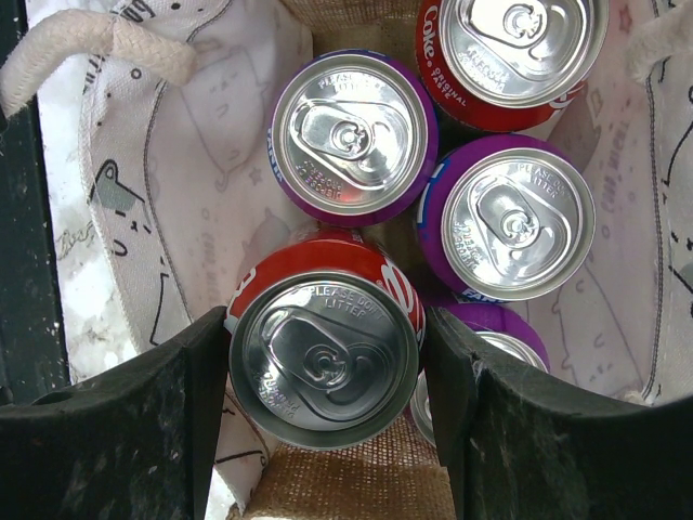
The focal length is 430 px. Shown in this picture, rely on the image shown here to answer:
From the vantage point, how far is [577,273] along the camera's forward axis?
0.630 ft

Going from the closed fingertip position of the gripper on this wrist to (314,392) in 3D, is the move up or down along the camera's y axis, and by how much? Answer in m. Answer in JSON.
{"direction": "down", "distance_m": 0.018}

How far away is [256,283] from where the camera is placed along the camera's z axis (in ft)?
0.404

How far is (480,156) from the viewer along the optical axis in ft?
0.493

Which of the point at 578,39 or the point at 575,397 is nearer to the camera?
the point at 575,397

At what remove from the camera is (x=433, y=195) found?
0.156m

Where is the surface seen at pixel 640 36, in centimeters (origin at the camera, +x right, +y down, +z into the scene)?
(8.4, -6.5, 12.1)

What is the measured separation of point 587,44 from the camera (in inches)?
5.43

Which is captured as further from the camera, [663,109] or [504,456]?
[663,109]

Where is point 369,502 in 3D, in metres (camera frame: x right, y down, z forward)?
(0.007, 0.081, 0.143)

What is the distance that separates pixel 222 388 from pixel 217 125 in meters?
0.104

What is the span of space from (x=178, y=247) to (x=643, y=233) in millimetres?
162

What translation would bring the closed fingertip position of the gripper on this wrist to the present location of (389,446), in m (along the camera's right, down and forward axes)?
(0.023, 0.055, 0.019)

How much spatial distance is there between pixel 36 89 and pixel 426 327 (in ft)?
0.438

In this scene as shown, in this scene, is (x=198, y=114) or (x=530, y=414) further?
(x=198, y=114)

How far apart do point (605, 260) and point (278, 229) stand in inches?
6.02

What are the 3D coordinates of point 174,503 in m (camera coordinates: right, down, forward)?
(-0.037, 0.052, 0.091)

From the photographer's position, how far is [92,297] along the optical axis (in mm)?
285

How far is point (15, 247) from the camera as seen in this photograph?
0.281 m

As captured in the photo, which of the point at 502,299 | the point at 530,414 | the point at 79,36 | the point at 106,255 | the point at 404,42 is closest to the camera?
the point at 530,414

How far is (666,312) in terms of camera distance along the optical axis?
134 millimetres

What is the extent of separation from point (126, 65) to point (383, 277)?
0.320ft

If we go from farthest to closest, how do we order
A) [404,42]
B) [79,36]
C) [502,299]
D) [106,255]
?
[404,42] → [502,299] → [106,255] → [79,36]

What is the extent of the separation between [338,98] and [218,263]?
0.273 ft

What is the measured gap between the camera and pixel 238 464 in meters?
0.144

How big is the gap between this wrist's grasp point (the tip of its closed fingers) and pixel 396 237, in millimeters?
125

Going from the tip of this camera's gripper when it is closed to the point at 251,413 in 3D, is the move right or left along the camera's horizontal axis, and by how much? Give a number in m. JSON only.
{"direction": "left", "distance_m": 0.021}
